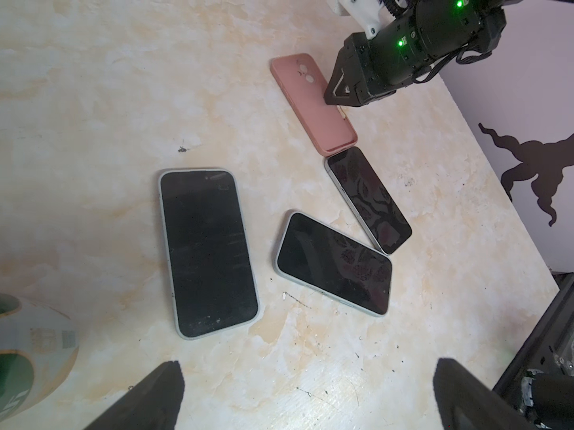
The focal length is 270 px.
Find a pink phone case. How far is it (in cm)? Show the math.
Pixel: (300, 80)
Edges: (287, 56), (341, 150)
Apparent span = √((341 − 287)² + (150 − 56)²) = 108 px
Real span ≈ 15.5 cm
Depth = focal length × real span ÷ apparent span = 270 × 15.5 ÷ 108 = 38.8 cm
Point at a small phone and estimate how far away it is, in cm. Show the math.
Pixel: (324, 261)
Edges: (324, 293), (349, 237)
Apparent span = √((349 − 324)² + (293 − 237)²) = 61 px
Real span ≈ 7.3 cm
Depth = focal length × real span ÷ apparent span = 270 × 7.3 ÷ 61 = 32.3 cm
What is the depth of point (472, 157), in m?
0.534
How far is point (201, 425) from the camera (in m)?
0.216
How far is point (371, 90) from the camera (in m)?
0.304
